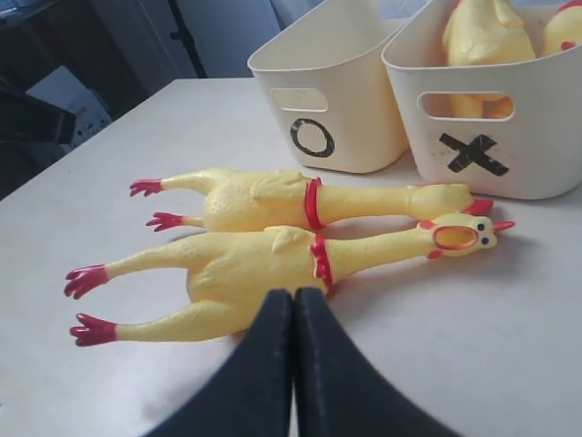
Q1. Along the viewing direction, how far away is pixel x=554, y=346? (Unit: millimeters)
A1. 335 mm.

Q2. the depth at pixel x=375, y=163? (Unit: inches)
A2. 21.4 in.

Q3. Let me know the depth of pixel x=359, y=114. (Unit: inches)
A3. 19.5 in.

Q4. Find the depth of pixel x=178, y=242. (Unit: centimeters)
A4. 42.3 cm.

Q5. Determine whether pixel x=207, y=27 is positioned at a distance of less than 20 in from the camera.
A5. No.

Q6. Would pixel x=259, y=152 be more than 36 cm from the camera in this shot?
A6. Yes.

